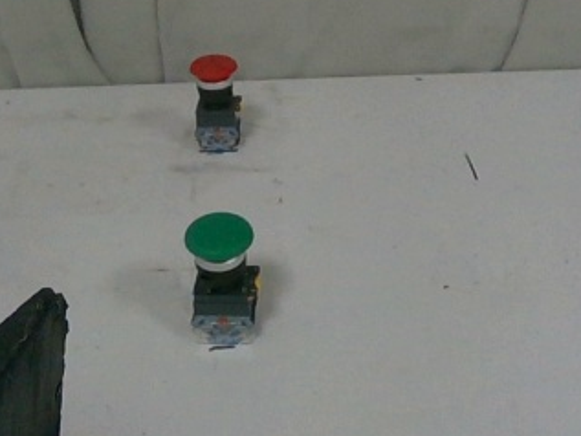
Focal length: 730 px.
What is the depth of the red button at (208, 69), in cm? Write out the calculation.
Actual size ~ 3.7 cm
Edges: (192, 72), (237, 65)
Size in the image = sqrt((237 - 192)**2 + (72 - 65)**2) = 46 px
Depth = focal length * actual size / size in the image = 730 * 3.7 / 46 = 58.7 cm
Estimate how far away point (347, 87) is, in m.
0.711
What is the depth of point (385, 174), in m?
0.584
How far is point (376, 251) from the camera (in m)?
0.506
